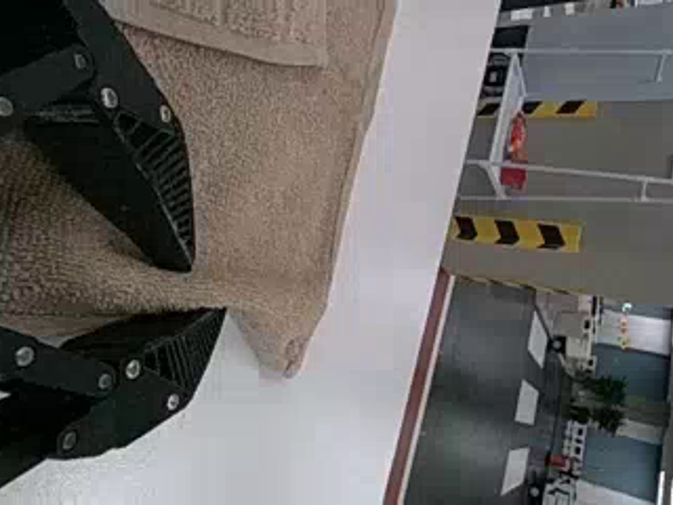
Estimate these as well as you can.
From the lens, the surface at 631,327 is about 11.48 meters away.
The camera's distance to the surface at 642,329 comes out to 11.36 meters.
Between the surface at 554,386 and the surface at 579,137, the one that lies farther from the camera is the surface at 554,386.
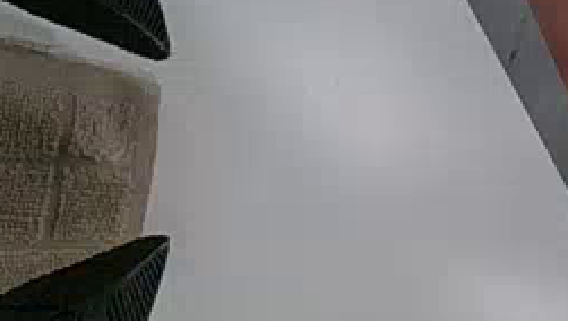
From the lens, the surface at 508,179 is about 0.41 meters away.
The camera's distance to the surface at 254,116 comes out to 0.26 meters.
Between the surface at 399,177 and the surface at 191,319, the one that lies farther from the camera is the surface at 399,177.
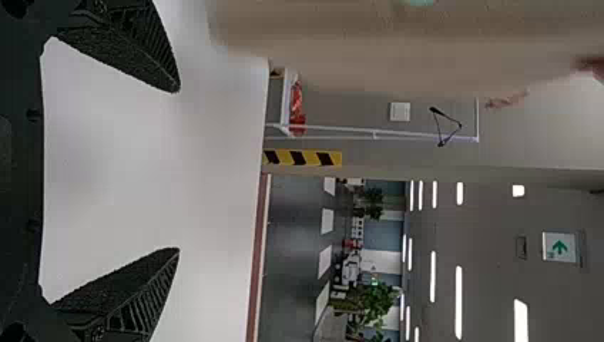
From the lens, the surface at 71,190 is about 0.23 meters away.
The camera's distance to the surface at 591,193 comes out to 2.40 meters.
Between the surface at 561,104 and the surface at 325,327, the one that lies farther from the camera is the surface at 325,327.
